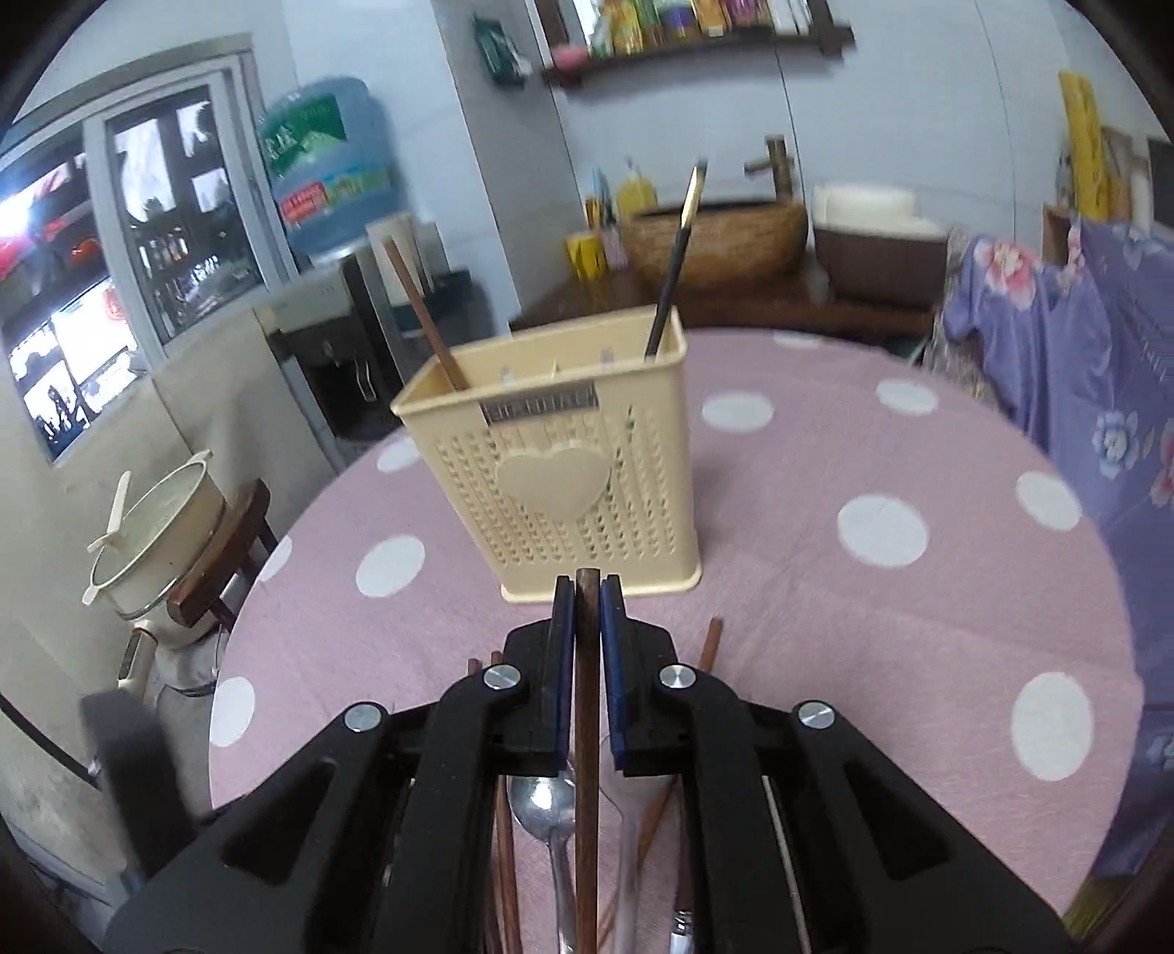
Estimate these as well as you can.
[request] Ignore everything else; how wide is the cream perforated utensil holder?
[a] 13.0 cm
[b] 39.0 cm
[c] 22.5 cm
[reply] [a]
[request] Please report the distance between the lens and the wooden chopstick at pixel (442, 352).
[a] 17.5 cm
[b] 35.3 cm
[c] 24.9 cm
[d] 50.2 cm
[reply] [c]
[request] Tell me how far into the scene the cream perforated utensil holder sits, measured from the camera.
[a] 4.9 cm
[b] 21.3 cm
[c] 10.2 cm
[d] 2.4 cm
[reply] [b]
